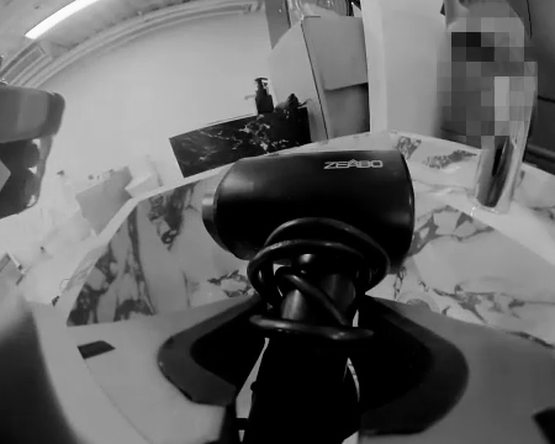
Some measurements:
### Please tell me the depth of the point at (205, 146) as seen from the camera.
24.1 inches.

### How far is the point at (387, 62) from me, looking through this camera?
15.6 inches.

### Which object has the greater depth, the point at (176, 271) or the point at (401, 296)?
The point at (176, 271).

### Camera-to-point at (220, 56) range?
82.3 inches.

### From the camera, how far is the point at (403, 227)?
3.3 inches.

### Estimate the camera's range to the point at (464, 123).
12.3 inches.

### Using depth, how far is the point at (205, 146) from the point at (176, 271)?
18.8 inches.

